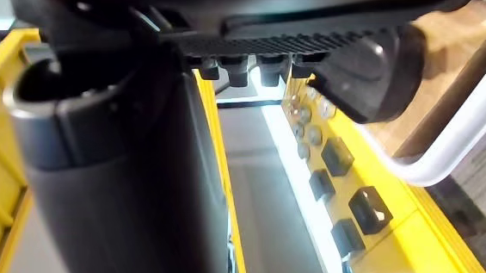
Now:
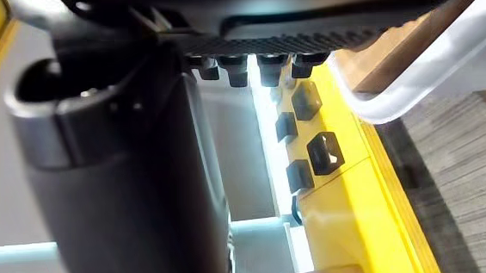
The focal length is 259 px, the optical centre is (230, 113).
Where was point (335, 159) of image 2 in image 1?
[382, 216]
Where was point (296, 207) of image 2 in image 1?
out of view
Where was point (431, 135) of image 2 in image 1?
[476, 174]
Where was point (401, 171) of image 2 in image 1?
[454, 220]
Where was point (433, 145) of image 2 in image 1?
[482, 185]
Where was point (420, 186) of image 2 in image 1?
[478, 232]
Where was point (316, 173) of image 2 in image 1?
[364, 233]
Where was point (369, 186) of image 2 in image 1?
[425, 241]
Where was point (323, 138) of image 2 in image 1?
[365, 194]
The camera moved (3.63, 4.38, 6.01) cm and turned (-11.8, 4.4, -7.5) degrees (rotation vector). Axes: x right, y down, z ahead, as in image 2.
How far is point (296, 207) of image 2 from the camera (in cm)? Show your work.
Same point in image 1: out of view, so can't triangulate
Depth ≈ 99.6 cm
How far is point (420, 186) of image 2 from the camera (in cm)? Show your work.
Same point in image 1: (478, 232)
Lens distortion: small
With the camera's turn undone = (478, 232) rotated by (11.8, -4.4, 7.5) degrees = (414, 192)
Shift in x = 414 − 420 = -6 px, too small to triangulate
Depth ≈ 76.9 cm
